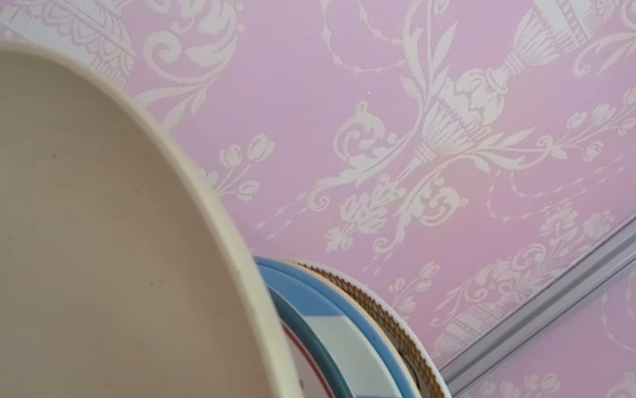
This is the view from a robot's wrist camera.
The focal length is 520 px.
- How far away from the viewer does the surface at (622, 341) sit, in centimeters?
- 62.6 cm
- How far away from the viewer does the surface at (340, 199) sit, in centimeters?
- 48.4 cm
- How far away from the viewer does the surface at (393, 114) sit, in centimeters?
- 44.5 cm
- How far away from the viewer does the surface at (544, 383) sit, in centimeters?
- 66.4 cm
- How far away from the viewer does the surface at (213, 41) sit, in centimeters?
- 36.2 cm
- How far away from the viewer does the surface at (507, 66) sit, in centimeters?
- 45.2 cm
